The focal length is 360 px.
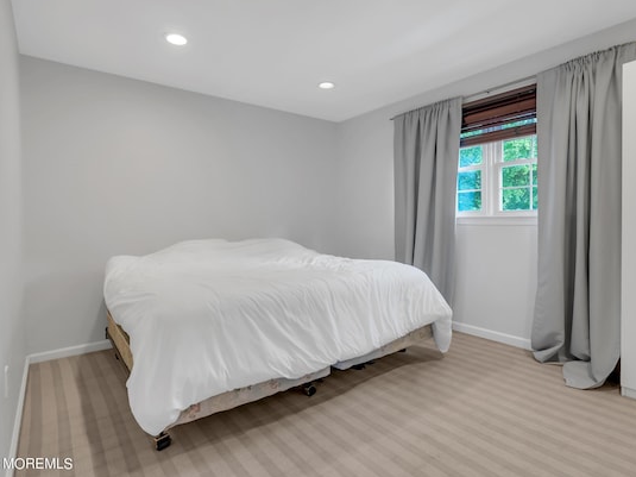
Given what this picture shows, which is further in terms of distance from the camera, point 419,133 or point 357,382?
point 419,133

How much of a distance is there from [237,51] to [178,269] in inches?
67.8

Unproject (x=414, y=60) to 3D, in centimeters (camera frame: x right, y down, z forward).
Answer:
(80, -147, 290)

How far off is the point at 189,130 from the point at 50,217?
142cm

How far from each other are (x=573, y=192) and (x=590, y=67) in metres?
0.87

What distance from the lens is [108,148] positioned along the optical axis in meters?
3.25

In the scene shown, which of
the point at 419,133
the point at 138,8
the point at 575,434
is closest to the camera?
the point at 575,434

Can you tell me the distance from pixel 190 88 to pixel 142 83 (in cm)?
43

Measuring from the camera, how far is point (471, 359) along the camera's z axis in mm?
2762

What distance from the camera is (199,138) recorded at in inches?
147

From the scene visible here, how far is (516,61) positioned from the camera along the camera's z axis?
114 inches

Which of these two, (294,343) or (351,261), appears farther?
(351,261)

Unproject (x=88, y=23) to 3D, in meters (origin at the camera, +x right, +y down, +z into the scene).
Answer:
(-1.51, -1.42, 2.43)

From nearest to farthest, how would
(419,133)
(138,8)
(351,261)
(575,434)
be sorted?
(575,434) → (138,8) → (351,261) → (419,133)

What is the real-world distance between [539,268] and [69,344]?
12.7 ft

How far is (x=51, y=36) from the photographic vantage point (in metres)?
2.62

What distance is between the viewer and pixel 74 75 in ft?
10.2

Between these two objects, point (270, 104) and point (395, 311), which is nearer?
point (395, 311)

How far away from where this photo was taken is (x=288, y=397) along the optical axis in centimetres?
227

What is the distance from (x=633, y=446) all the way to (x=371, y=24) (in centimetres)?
277

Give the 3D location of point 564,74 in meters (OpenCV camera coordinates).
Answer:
(1.82, -1.21, 2.55)

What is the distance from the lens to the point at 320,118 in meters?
4.62

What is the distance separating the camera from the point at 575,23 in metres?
2.33
